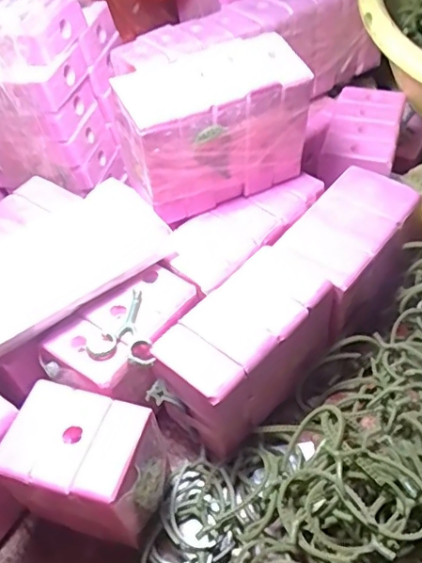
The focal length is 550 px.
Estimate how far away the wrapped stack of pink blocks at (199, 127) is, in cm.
30.1
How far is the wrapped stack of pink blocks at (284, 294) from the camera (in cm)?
30.3
